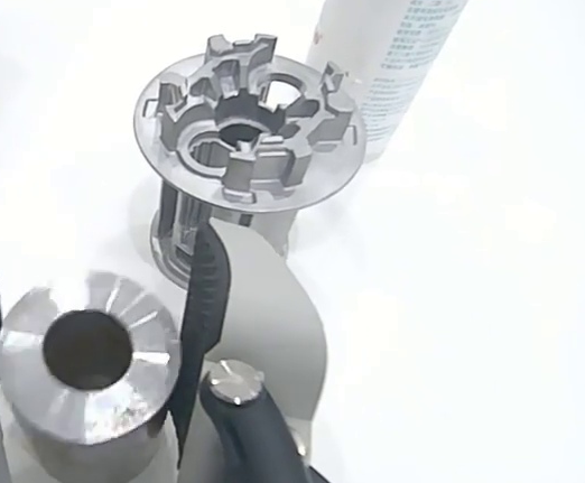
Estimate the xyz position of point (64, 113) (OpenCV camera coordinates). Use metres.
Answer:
(-0.087, -0.049, 0.198)

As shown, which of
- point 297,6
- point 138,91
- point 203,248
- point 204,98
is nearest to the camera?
point 203,248

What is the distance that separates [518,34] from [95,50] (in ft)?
0.640

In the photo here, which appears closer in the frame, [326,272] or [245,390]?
[245,390]

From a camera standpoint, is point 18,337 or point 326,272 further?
point 326,272

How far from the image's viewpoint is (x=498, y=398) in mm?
177

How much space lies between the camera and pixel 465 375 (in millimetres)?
179

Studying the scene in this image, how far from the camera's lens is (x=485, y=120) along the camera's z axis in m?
0.245

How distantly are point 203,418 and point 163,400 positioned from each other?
0.56 inches

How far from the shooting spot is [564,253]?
0.704 ft

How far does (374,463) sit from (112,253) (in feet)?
0.316

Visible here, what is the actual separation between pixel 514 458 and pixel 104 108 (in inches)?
6.87

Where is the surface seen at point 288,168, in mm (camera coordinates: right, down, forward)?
(-1, -15, 128)

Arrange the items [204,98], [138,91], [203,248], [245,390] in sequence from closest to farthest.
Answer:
[245,390]
[203,248]
[204,98]
[138,91]

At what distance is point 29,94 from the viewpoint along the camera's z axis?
0.651 feet

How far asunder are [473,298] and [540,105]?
0.350ft

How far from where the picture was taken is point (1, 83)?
198 millimetres

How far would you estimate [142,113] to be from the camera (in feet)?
0.438

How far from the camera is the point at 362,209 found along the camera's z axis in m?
0.205

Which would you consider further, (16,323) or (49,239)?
(49,239)

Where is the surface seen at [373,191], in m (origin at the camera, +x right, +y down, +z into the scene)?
(0.027, -0.017, 0.211)

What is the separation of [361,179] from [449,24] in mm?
60

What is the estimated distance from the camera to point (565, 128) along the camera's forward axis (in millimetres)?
253
